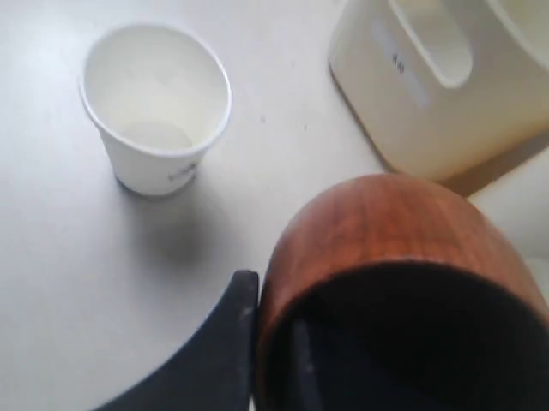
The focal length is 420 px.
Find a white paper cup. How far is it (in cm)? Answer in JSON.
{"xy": [155, 89], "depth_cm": 26.4}
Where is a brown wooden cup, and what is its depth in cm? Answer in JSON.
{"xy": [407, 263], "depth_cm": 7.9}
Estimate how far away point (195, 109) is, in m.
0.264
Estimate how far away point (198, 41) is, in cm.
22.7
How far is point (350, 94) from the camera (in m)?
0.338
